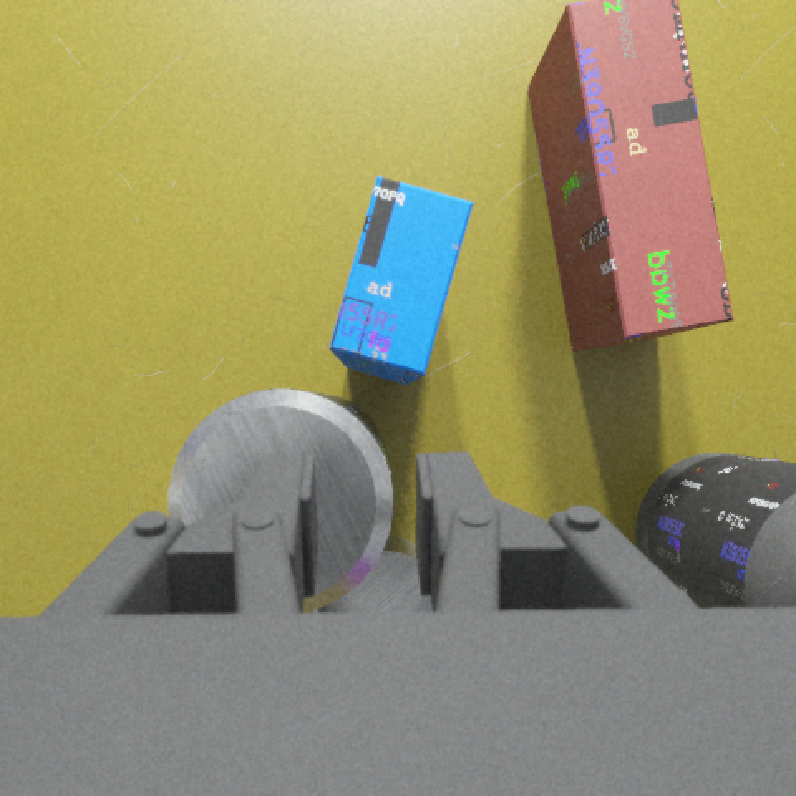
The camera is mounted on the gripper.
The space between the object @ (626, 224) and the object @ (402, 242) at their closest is 4.6cm.
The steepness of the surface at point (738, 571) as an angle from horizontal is 90 degrees.
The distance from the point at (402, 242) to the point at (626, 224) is 8.8cm.
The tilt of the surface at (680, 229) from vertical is 90 degrees.
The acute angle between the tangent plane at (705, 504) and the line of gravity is 0 degrees.
